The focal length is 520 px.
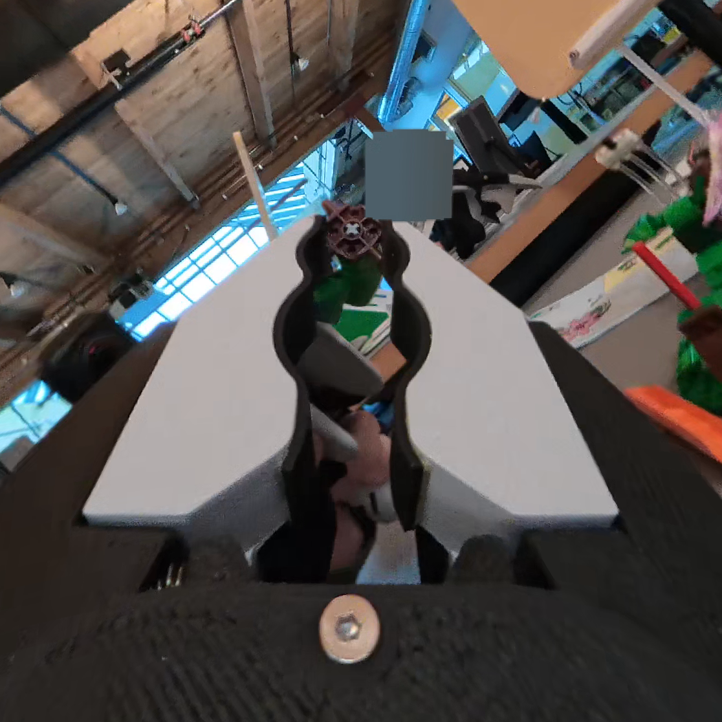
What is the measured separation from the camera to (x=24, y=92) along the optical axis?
3.173 meters

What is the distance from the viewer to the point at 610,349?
1.096 feet

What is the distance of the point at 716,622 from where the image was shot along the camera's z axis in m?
0.061

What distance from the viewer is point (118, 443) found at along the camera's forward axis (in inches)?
2.99

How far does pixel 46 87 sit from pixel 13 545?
14.049 feet

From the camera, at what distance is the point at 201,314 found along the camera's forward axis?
9.7 centimetres

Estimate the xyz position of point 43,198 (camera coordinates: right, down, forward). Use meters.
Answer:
(-2.754, -1.439, 4.258)

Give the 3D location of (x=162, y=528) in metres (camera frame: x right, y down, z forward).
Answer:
(-0.024, 0.019, 0.068)

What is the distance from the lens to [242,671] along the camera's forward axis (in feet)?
0.174

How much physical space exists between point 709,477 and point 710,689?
6.54 inches

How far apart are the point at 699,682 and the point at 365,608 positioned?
1.20 inches

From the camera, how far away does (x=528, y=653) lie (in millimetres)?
55

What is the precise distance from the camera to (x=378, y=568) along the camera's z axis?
357 mm

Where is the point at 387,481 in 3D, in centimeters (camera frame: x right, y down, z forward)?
(1.2, 5.4, 26.8)

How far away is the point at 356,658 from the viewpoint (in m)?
0.058
